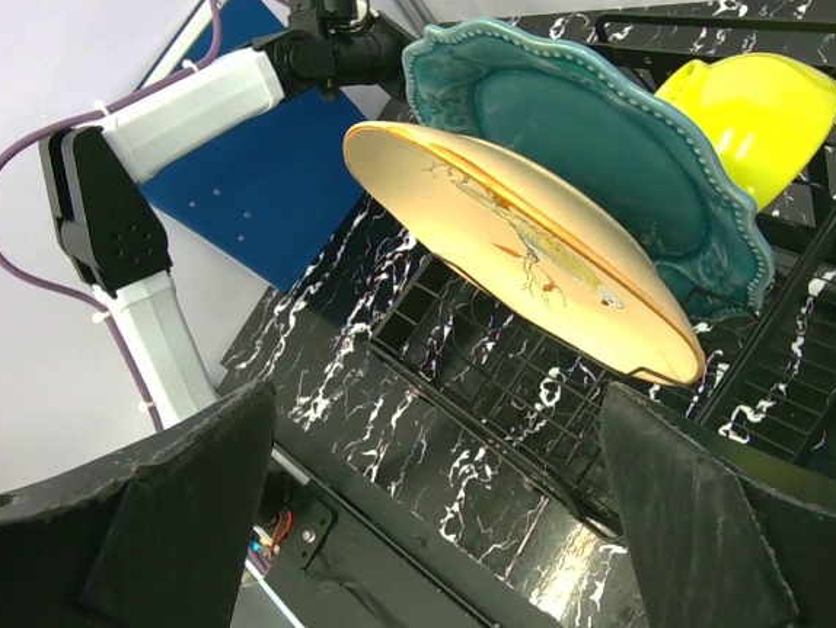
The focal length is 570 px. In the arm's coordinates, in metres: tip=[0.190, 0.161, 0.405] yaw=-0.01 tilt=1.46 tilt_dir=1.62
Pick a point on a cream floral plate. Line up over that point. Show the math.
Cream floral plate: pixel (536, 249)
Spot straight below the gripper: (707, 582)
Error right in the image ≈ -0.001 m
Error up in the image ≈ 0.122 m
Image right, in the arm's axes = (cos(yaw), sin(yaw)) = (cos(-0.01), sin(-0.01)) = (1.000, -0.010)
Image up, in the arm's axes = (-sin(yaw), cos(yaw)) = (0.010, 1.000)
Move = error right × image right + error up × image up = -0.001 × (1.000, -0.010) + 0.122 × (0.010, 1.000) = (0.000, 0.122) m
New position = tip + move = (0.190, 0.161) + (0.000, 0.122) = (0.190, 0.283) m
Length of the move = √(0.000² + 0.122²) = 0.122 m
Lined up already (within 0.02 m)? 0.122 ≥ 0.02, so no
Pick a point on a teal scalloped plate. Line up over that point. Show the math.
Teal scalloped plate: pixel (593, 139)
Spot straight below the gripper: (707, 582)
Error right in the image ≈ 0.045 m (measured parallel to the ground, though from here the point appears left of the landing spot)
Error up in the image ≈ 0.133 m
Image right, in the arm's axes = (cos(yaw), sin(yaw)) = (cos(-0.01), sin(-0.01)) = (1.000, -0.010)
Image up, in the arm's axes = (-sin(yaw), cos(yaw)) = (0.010, 1.000)
Move = error right × image right + error up × image up = 0.045 × (1.000, -0.010) + 0.133 × (0.010, 1.000) = (0.046, 0.133) m
New position = tip + move = (0.190, 0.161) + (0.046, 0.133) = (0.236, 0.294) m
Length of the move = √(0.046² + 0.133²) = 0.141 m
Lined up already (within 0.02 m)? 0.141 ≥ 0.02, so no
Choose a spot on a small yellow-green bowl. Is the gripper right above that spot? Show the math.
Small yellow-green bowl: pixel (755, 107)
Spot straight below the gripper: (707, 582)
Error right in the image ≈ 0.112 m
Error up in the image ≈ 0.164 m
Image right, in the arm's axes = (cos(yaw), sin(yaw)) = (cos(-0.01), sin(-0.01)) = (1.000, -0.010)
Image up, in the arm's axes = (-sin(yaw), cos(yaw)) = (0.010, 1.000)
Move = error right × image right + error up × image up = 0.112 × (1.000, -0.010) + 0.164 × (0.010, 1.000) = (0.114, 0.163) m
New position = tip + move = (0.190, 0.161) + (0.114, 0.163) = (0.304, 0.324) m
Length of the move = √(0.114² + 0.163²) = 0.199 m
Lined up (within 0.02 m)? 0.199 ≥ 0.02, so no
